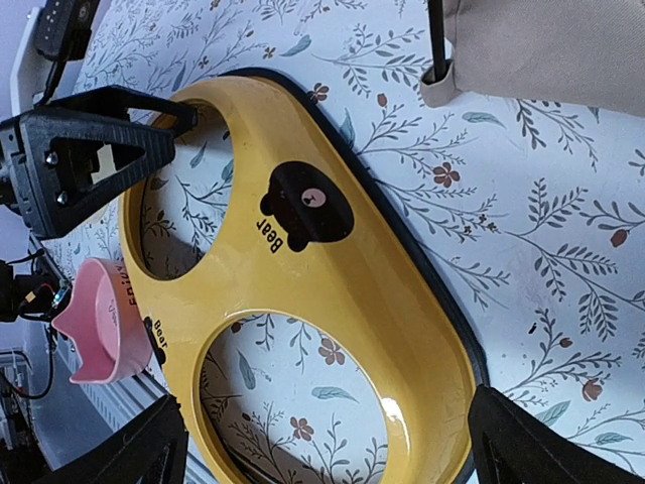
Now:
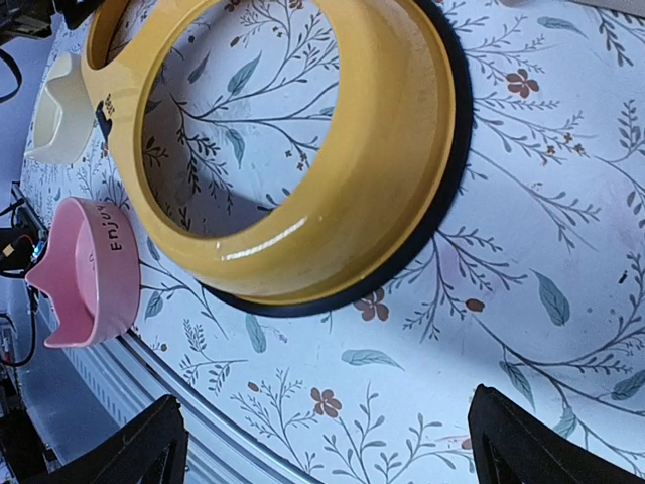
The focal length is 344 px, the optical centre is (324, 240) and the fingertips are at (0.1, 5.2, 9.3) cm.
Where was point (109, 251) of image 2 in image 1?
[128, 305]
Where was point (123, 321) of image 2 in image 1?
[138, 363]
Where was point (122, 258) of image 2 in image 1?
[137, 311]
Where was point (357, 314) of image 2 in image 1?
[322, 359]
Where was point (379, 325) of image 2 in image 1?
[338, 368]
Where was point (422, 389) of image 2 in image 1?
[373, 418]
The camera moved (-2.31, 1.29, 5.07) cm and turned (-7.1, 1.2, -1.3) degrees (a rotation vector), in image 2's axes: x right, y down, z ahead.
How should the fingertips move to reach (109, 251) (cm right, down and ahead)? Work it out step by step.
Match in image 1: (128, 305)
Lens distortion: noticeable, but triangulation still works here
Corrected for the turn = (128, 305) rotated by (7.1, -1.2, 1.3) degrees = (120, 258)
Disparity in x = 120 - 109 = 11 px
Pixels from centre = 120 - 324 = -204 px
Depth = (focal length * move right - pixels from centre * move ahead) / disparity = (344 * (-2.31) - (-204) * 5.07) / 11 = (-794.64 - (-1034.28)) / 11 = 239.64 / 11 = 21.8 cm
Right of the camera: about -15.8 cm
Down from the camera: about 0.8 cm
Offset = (right, down, depth) - fingertips = (-15.8, 0.8, 21.8) - (0.1, 5.2, 9.3) = (-15.9, -4.4, 12.5) cm
Between the fingers? no
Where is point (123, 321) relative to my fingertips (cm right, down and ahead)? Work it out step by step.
Match in image 1: (138, 363)
Lens distortion: too large to triangulate
Depth: about 23.9 cm
Right of the camera: about -16.2 cm
Down from the camera: about 6.5 cm
Offset = (right, down, depth) - fingertips = (-16.2, 6.5, 23.9) - (0.1, 5.2, 9.3) = (-16.3, 1.3, 14.6) cm
Between the fingers? no
